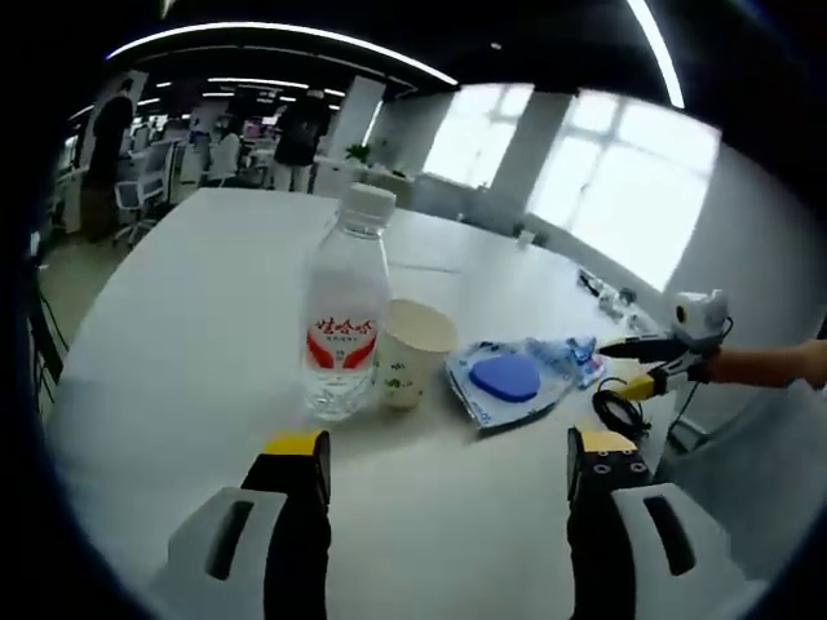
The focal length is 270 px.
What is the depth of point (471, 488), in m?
0.19
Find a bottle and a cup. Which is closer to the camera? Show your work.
Bottle: pixel (346, 320), depth ≈ 15.3 cm
Cup: pixel (414, 351), depth ≈ 19.7 cm
Comparison: 15.3 < 19.7
Closer: bottle
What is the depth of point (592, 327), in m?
0.68
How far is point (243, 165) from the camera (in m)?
2.13
